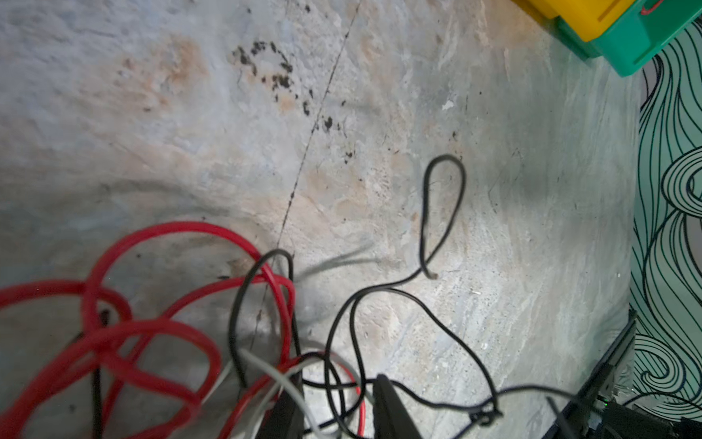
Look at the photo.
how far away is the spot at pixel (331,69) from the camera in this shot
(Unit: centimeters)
Close to 11.4cm.
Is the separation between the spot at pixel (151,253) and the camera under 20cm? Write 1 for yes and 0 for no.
1
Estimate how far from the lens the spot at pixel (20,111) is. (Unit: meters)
Roughly 0.061m.
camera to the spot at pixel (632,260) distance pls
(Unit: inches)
Somewhere near 21.2in.
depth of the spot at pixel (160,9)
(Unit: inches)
That's 3.1in.
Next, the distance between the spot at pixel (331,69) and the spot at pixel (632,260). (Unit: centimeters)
70.6cm or so.
